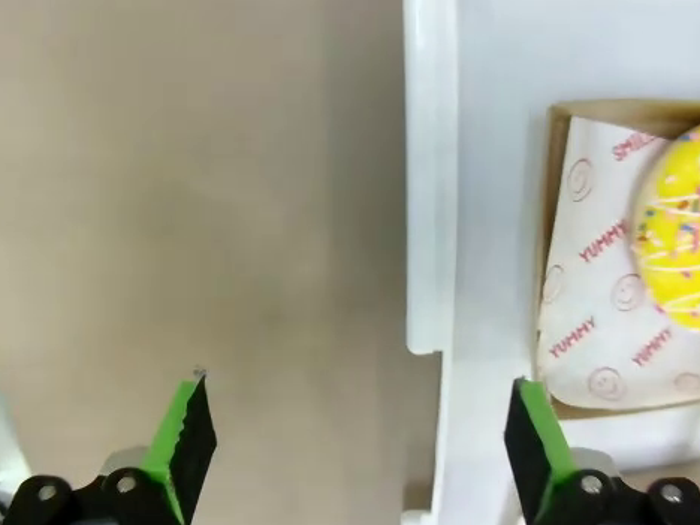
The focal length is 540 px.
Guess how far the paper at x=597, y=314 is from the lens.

I'd say 226 millimetres.

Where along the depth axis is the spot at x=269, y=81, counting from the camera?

I'd estimate 212 millimetres.

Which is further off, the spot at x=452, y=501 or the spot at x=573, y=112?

Farther: the spot at x=452, y=501

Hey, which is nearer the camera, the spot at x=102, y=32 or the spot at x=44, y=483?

The spot at x=44, y=483.

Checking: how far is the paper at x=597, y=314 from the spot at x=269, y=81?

Looks like 173 millimetres.

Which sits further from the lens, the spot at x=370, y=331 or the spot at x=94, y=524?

The spot at x=370, y=331 sits farther back.

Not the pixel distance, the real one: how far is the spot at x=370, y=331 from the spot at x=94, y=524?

About 172 millimetres, straight-line.

